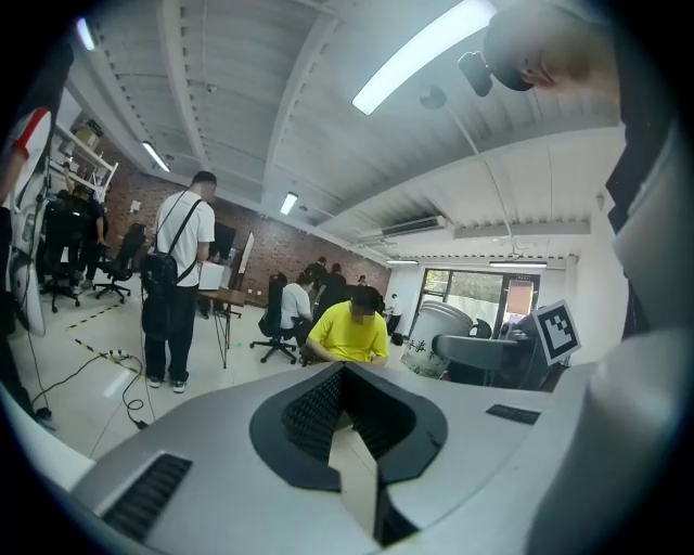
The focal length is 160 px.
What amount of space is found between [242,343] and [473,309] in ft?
18.15

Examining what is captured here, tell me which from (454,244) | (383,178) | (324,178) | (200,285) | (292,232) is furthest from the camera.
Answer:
(292,232)

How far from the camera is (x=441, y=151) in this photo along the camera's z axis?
4.834ft

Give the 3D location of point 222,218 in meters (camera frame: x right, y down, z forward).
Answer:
(-3.161, -1.499, 3.476)

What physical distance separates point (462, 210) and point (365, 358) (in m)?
2.87

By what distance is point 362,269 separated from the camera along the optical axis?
5757mm

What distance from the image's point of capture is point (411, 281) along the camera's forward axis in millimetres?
5546

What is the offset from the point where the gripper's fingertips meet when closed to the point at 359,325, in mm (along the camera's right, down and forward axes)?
(86, 305, 1059)

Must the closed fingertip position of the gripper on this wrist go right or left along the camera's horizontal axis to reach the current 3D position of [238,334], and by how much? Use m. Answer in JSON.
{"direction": "left", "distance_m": 1.687}

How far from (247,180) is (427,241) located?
4.33 metres

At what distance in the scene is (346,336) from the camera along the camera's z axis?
1.16 meters

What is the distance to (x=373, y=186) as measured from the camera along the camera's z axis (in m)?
2.58

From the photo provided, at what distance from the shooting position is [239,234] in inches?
147.16

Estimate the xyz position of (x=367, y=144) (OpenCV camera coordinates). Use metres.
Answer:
(0.257, -1.671, 1.729)

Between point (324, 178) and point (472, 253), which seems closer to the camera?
point (324, 178)

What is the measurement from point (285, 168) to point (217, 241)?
2.02 m

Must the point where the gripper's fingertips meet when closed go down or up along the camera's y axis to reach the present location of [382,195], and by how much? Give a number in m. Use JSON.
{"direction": "up", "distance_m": 1.366}

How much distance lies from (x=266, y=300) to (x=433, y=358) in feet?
15.37

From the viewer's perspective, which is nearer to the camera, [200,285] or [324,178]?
[200,285]

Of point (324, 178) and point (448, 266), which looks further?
point (448, 266)

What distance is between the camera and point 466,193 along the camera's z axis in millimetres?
1977

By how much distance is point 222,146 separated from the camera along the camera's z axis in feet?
6.66

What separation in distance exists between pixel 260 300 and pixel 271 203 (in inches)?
105.76

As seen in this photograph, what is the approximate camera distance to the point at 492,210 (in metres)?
2.06

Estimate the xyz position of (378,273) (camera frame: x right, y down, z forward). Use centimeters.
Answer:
(122.5, -12.2, 613.6)

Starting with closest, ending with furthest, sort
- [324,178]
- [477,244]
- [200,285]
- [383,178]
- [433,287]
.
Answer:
[200,285]
[383,178]
[324,178]
[477,244]
[433,287]

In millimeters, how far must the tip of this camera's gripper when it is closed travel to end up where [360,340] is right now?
1141
